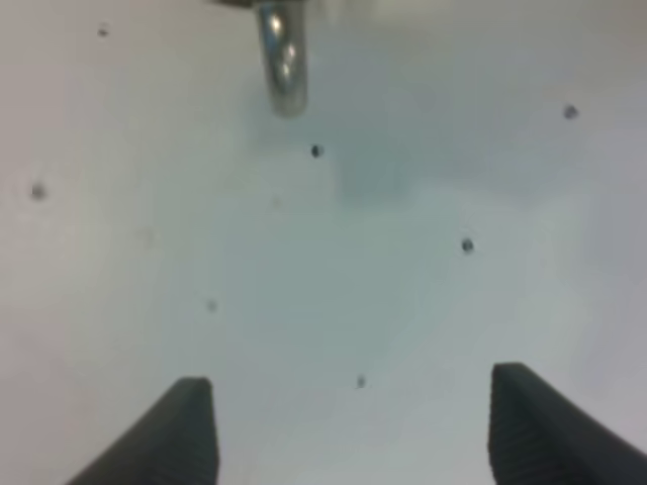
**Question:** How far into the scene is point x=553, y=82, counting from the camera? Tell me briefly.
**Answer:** Roughly 22.9 cm from the viewpoint.

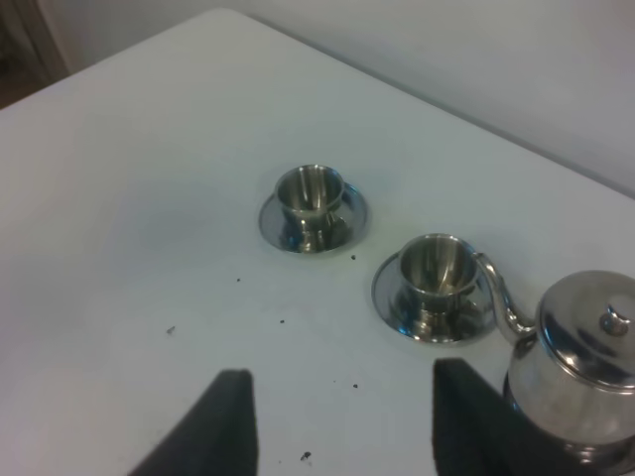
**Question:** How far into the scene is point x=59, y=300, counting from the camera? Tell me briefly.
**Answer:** Roughly 51.7 cm from the viewpoint.

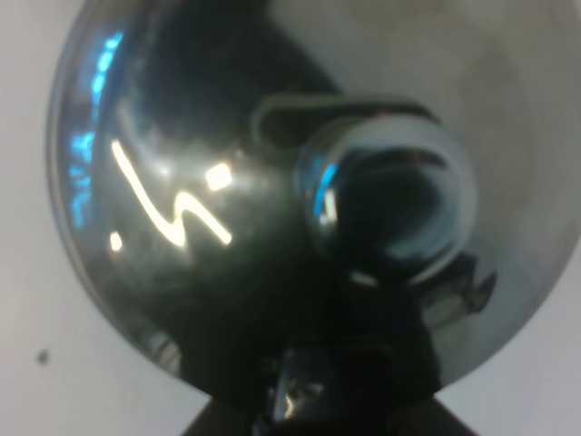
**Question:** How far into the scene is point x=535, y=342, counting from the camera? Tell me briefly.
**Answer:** Roughly 26.5 cm from the viewpoint.

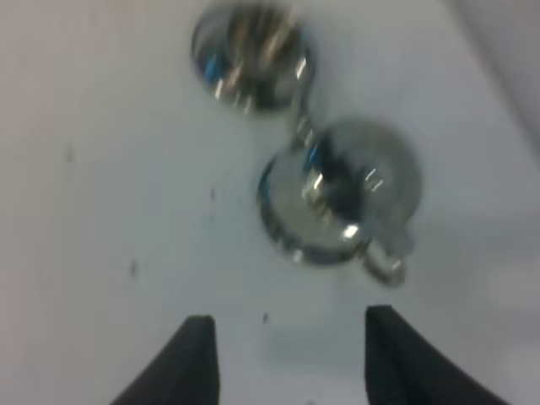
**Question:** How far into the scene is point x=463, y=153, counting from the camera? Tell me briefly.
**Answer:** Roughly 44.1 cm from the viewpoint.

